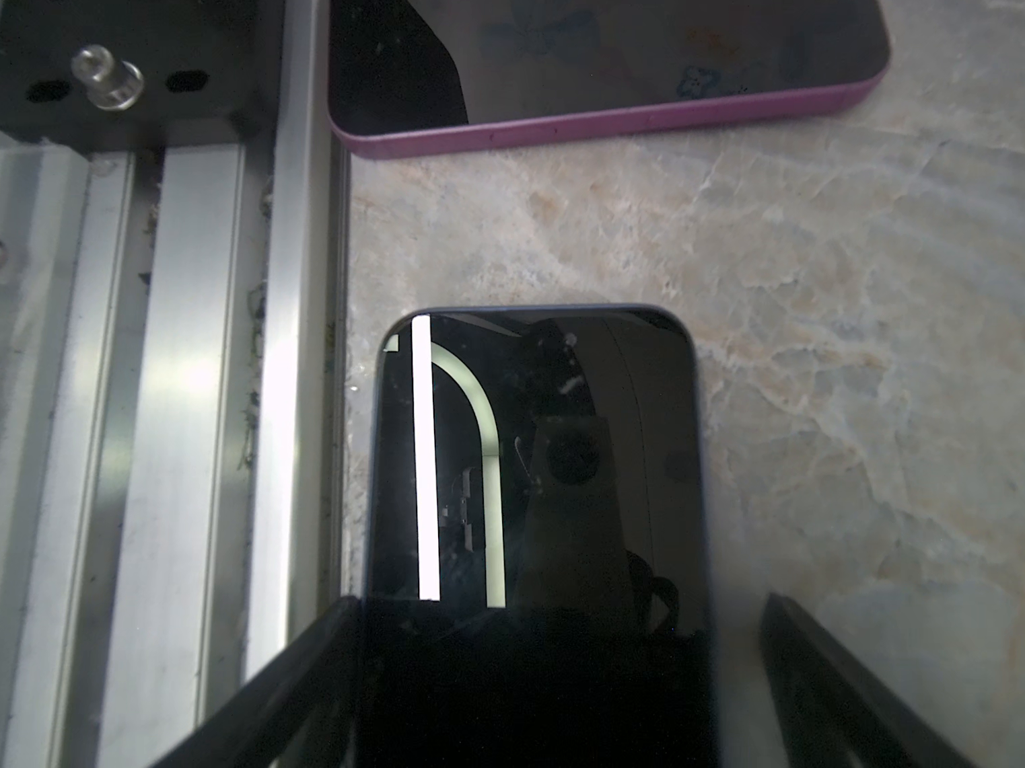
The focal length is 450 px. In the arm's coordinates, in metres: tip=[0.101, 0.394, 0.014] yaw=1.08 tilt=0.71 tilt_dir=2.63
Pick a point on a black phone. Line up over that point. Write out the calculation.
Black phone: pixel (534, 450)
Spot straight below the gripper: (560, 624)
Error right in the image ≈ -0.006 m
Error up in the image ≈ 0.033 m
Image right, in the arm's axes = (cos(yaw), sin(yaw)) = (cos(1.08), sin(1.08)) = (0.471, 0.882)
Image up, in the arm's axes = (-sin(yaw), cos(yaw)) = (-0.882, 0.471)
Move = error right × image right + error up × image up = -0.006 × (0.471, 0.882) + 0.033 × (-0.882, 0.471) = (-0.032, 0.010) m
New position = tip + move = (0.101, 0.394) + (-0.032, 0.010) = (0.069, 0.404) m
Distance to move = √((-0.032)² + 0.010²) = 0.034 m
Lined up to begin with (within 0.02 m)? 0.034 ≥ 0.02, so no
